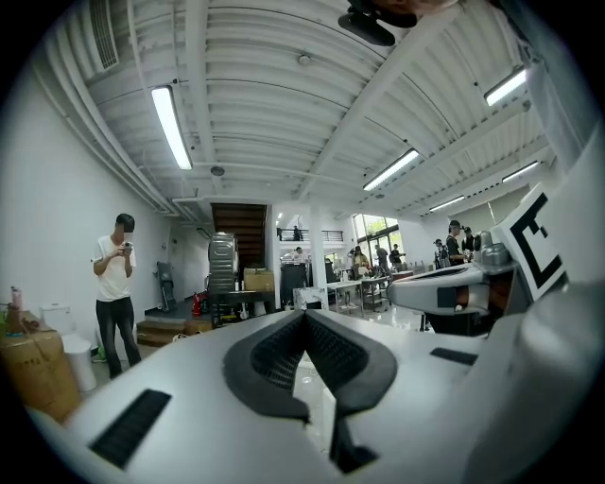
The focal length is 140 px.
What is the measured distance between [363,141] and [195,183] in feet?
10.23

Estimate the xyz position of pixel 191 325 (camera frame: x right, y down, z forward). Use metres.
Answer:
(-1.963, 1.479, 1.900)

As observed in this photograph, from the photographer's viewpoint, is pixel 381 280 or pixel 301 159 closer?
pixel 301 159

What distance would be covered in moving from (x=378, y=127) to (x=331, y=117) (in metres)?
0.70

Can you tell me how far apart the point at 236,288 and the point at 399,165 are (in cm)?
340.6

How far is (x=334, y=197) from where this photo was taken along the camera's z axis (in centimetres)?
357.4

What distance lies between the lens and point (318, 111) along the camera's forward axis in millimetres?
1362

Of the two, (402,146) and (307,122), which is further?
(402,146)

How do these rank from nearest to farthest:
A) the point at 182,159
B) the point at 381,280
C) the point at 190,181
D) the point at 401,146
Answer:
the point at 182,159
the point at 401,146
the point at 190,181
the point at 381,280

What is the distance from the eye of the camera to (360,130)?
1.64 m

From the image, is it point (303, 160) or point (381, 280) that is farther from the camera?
point (381, 280)

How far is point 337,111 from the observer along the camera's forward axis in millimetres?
1360

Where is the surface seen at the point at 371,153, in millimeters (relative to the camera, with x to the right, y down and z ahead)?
(1141, -1493, 2079)

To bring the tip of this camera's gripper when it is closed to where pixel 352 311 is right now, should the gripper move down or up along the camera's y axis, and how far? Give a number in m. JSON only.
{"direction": "down", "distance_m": 1.666}

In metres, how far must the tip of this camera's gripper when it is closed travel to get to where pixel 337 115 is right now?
2.13

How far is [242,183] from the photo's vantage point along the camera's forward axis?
8.764 ft

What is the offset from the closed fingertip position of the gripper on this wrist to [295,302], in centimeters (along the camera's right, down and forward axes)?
(-17.1, 114.5, 252.7)

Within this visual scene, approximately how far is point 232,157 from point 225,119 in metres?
0.69

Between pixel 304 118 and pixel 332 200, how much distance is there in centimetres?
232.3

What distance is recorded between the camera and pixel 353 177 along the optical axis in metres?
2.75

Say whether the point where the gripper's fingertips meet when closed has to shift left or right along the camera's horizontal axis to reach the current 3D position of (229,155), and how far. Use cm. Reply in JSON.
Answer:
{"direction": "left", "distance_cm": 117.7}

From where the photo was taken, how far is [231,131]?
1493 millimetres

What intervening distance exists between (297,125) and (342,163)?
1.10 m

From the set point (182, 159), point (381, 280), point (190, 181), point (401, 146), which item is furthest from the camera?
point (381, 280)

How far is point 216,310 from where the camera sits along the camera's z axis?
2128mm

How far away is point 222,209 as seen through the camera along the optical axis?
121.44 inches

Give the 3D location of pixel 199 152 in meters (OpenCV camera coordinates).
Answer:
(-1.569, -1.341, 1.673)
